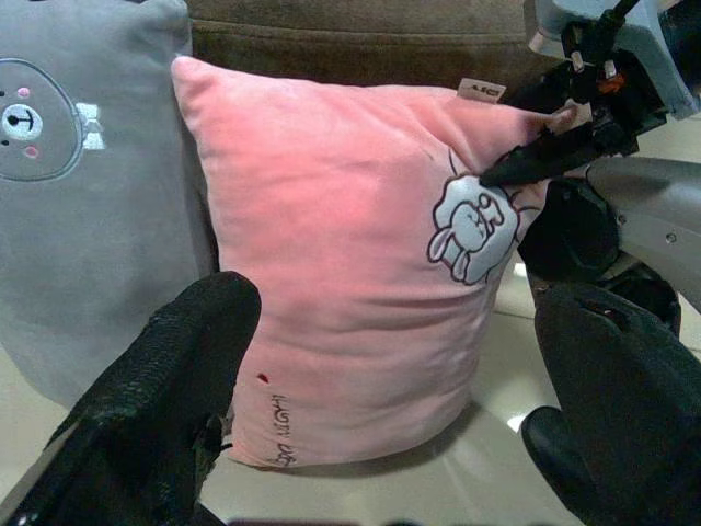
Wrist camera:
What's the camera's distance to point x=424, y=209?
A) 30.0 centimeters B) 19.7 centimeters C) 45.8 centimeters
A) 30.0 centimeters
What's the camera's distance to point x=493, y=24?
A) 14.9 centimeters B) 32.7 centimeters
B) 32.7 centimeters
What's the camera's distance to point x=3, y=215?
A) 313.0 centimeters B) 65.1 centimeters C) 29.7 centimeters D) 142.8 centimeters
C) 29.7 centimeters
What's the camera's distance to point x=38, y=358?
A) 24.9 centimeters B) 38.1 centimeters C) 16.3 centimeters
B) 38.1 centimeters
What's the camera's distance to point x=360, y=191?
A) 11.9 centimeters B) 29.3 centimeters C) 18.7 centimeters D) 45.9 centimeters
B) 29.3 centimeters
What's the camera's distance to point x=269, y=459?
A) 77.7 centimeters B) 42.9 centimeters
B) 42.9 centimeters
